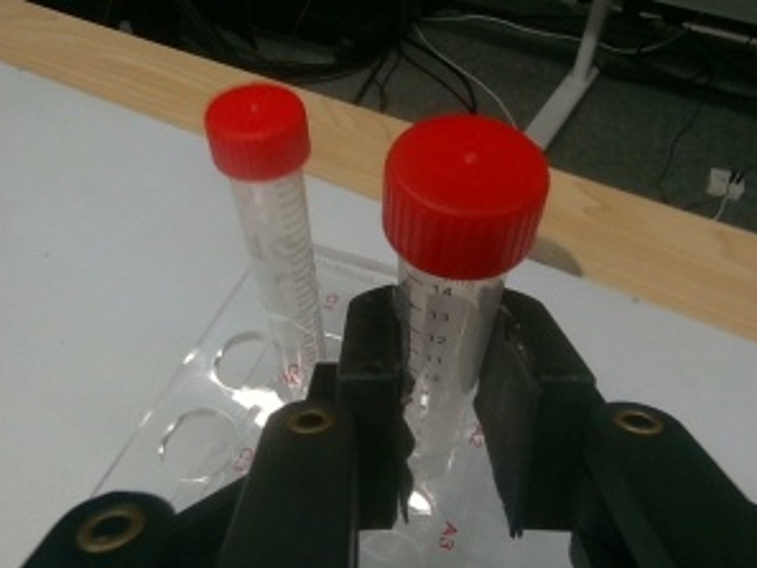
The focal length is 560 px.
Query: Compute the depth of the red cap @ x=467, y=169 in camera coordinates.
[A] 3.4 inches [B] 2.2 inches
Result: B
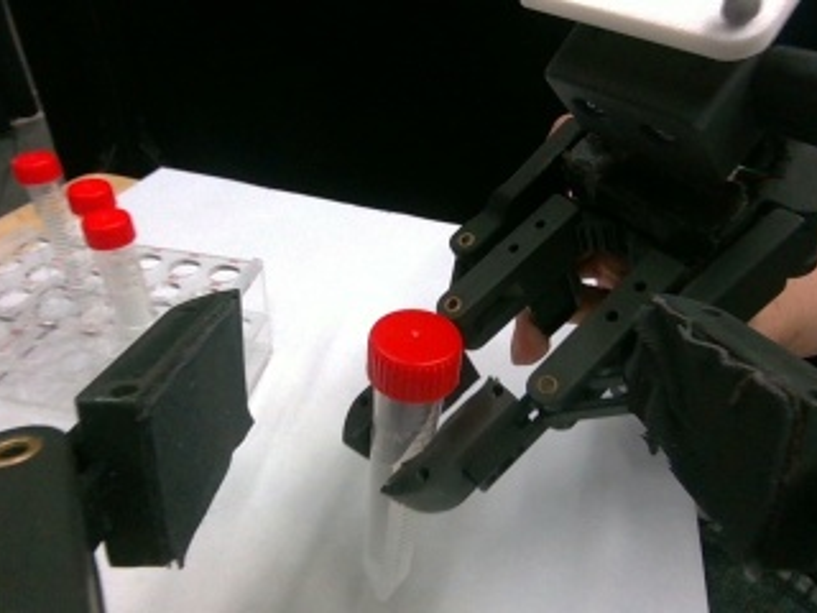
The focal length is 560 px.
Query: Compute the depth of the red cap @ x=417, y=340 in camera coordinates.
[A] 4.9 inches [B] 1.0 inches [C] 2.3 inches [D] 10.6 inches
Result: A
